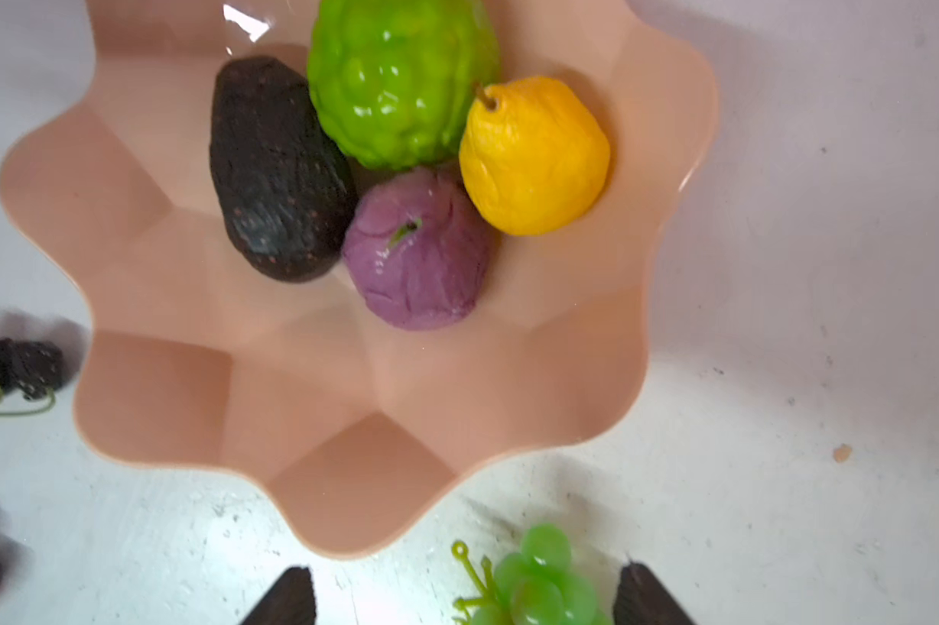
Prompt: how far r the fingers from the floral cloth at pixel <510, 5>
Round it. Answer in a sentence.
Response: I can't tell, because I don't see any floral cloth.

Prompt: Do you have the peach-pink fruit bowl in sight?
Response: Yep.

